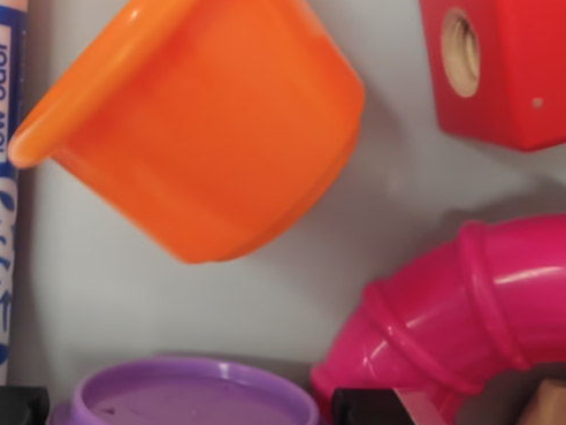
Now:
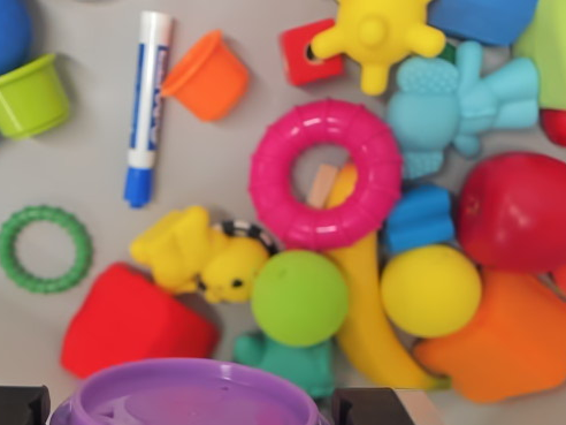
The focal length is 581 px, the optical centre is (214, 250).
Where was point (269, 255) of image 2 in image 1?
out of view
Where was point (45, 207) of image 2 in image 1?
out of view
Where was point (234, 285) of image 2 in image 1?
out of view
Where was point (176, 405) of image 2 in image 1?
moved
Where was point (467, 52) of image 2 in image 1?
out of view
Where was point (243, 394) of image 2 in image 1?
moved
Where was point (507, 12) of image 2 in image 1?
out of view
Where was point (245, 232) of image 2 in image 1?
out of view
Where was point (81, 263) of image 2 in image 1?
out of view
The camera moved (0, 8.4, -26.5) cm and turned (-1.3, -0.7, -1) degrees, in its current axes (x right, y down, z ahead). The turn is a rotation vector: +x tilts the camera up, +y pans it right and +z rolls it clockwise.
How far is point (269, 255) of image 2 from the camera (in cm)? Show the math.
Match in image 1: out of view, so can't triangulate
Depth ~ 40.7 cm
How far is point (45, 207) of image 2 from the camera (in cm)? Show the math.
Match in image 1: out of view, so can't triangulate
Depth ~ 40.0 cm
